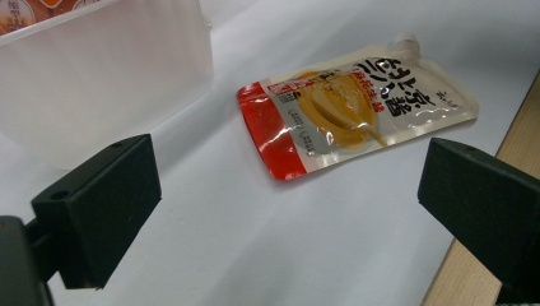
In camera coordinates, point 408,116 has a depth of 188 millimeters.
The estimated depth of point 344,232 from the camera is 154 millimeters.
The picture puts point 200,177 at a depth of 178 millimeters.
